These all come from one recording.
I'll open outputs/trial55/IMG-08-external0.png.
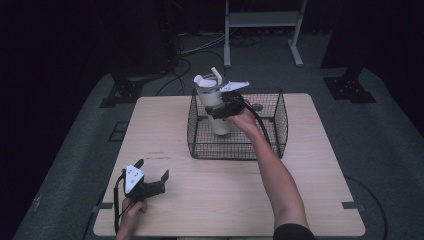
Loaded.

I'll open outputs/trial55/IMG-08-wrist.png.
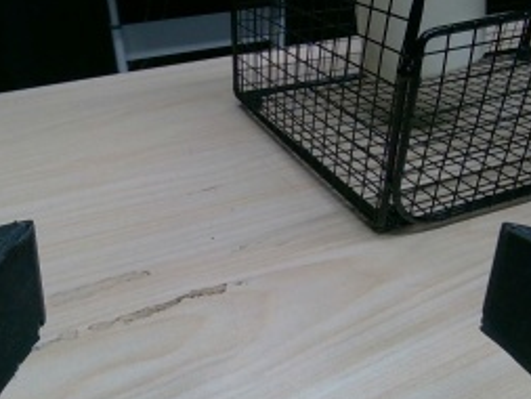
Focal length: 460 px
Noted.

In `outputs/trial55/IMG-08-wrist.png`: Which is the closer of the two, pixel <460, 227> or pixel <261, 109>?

Pixel <460, 227>

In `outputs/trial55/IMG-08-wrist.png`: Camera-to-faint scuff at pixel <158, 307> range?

20.1 cm

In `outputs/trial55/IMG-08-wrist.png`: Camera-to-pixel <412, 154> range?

31.7 cm

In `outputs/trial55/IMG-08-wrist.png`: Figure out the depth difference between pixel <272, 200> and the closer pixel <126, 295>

6.7 cm

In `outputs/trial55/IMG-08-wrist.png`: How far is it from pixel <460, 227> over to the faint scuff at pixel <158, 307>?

16.1 cm

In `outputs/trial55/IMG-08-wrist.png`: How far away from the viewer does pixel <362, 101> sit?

40.1 cm

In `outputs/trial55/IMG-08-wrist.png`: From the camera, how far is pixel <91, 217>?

26.2 cm

